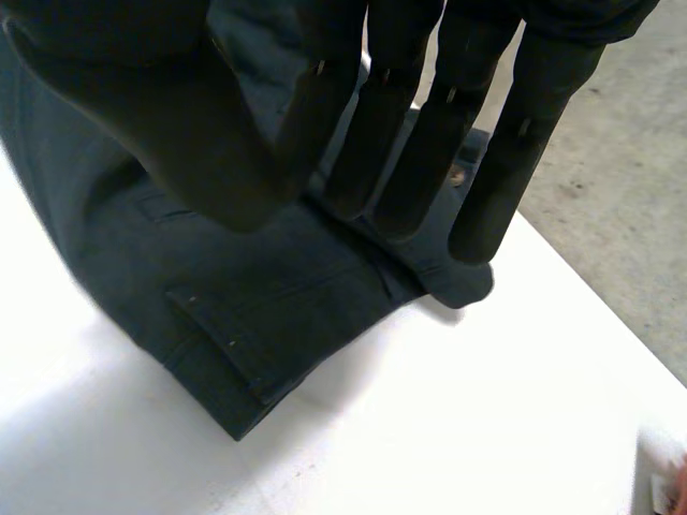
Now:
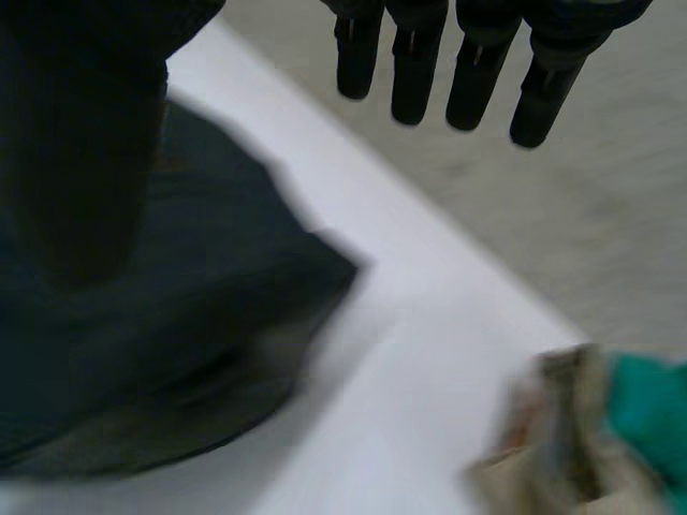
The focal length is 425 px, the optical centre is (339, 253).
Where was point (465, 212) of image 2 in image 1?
[574, 241]
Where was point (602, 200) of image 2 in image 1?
out of view
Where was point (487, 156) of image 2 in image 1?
[613, 178]
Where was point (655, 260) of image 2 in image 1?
out of view
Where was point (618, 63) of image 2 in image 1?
out of view
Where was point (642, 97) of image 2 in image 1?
out of view
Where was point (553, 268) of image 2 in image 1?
[682, 322]
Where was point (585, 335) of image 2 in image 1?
out of view
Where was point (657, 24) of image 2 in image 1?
out of view
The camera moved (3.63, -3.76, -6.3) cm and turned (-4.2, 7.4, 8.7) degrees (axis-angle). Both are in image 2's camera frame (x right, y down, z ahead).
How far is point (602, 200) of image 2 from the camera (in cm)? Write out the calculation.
Match in image 1: out of view, so can't triangulate
Estimated depth ≈ 56.9 cm
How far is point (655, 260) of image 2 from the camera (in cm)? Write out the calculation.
Match in image 1: out of view, so can't triangulate
Estimated depth ≈ 56.3 cm
